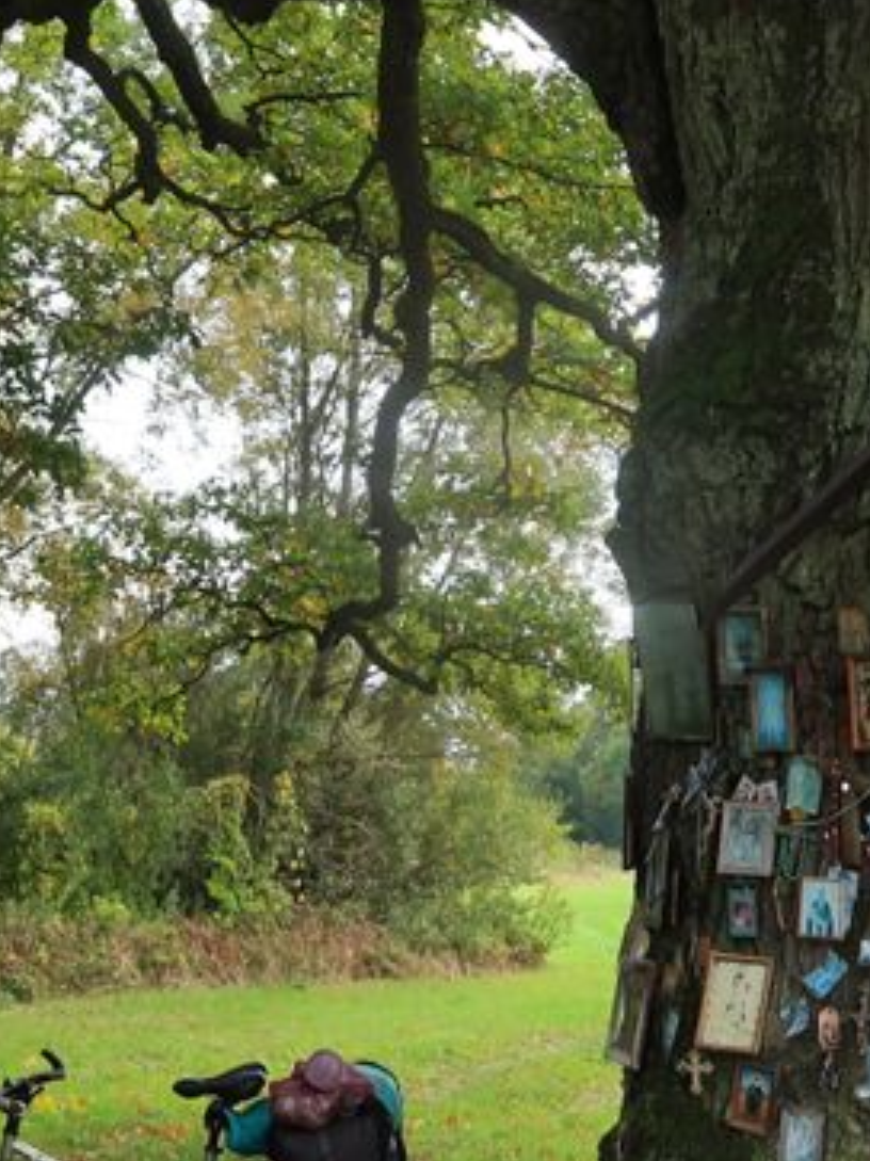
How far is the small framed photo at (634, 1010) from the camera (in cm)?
483.2
